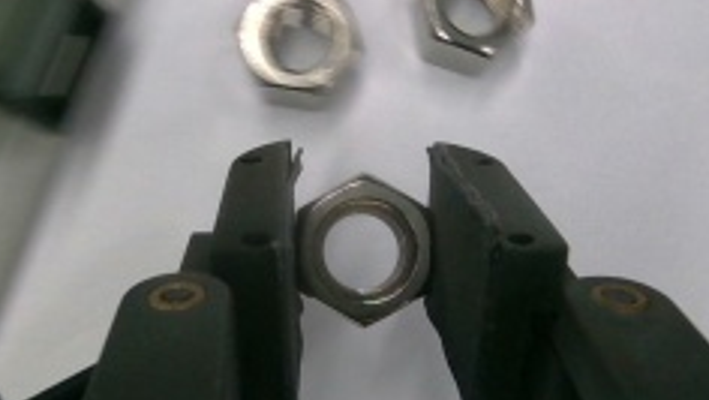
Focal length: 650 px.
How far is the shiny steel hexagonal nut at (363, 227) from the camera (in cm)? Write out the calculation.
Physical span ≈ 2.3 cm
Edge pixels: (363, 175), (363, 323)
Span in pixels = 323 − 175 = 148 px
Depth = focal length × physical span / span in pixels = 650 × 2.3 / 148 = 10.1 cm
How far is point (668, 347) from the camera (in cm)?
7.0
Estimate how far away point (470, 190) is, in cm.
9.3
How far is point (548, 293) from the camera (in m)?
0.08
